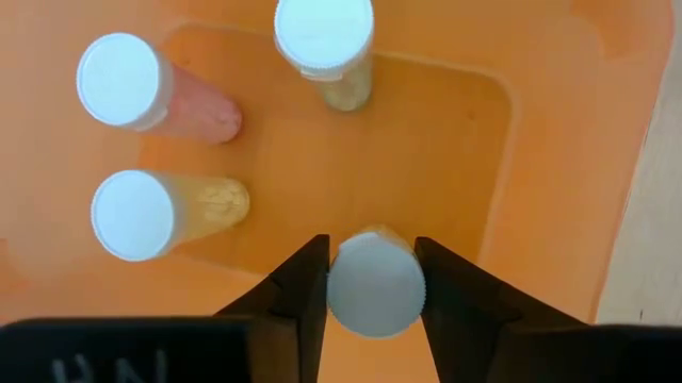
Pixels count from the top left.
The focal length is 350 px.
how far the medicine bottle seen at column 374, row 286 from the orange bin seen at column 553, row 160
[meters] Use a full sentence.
The real-world distance between the medicine bottle seen at column 374, row 286 and the orange bin seen at column 553, row 160 is approximately 0.104m.
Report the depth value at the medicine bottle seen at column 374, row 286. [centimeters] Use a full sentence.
The distance from the camera to the medicine bottle seen at column 374, row 286 is 9.1cm.
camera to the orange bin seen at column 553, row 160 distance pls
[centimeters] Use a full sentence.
The orange bin seen at column 553, row 160 lies at roughly 14.4cm from the camera.
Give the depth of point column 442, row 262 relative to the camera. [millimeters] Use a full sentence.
Relative to the camera, point column 442, row 262 sits at a depth of 83mm.
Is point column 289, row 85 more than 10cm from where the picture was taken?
yep
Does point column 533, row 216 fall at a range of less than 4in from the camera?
nope
